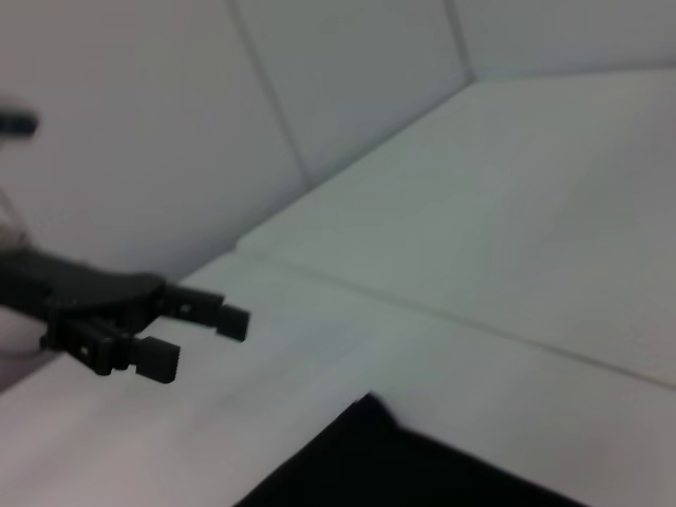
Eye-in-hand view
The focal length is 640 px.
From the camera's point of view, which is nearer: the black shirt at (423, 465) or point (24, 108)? The black shirt at (423, 465)
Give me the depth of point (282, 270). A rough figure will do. 81 centimetres
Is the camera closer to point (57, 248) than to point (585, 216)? No
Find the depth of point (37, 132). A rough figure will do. 81 centimetres
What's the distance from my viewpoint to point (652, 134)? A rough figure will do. 78 centimetres
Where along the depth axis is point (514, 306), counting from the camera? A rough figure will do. 58 centimetres
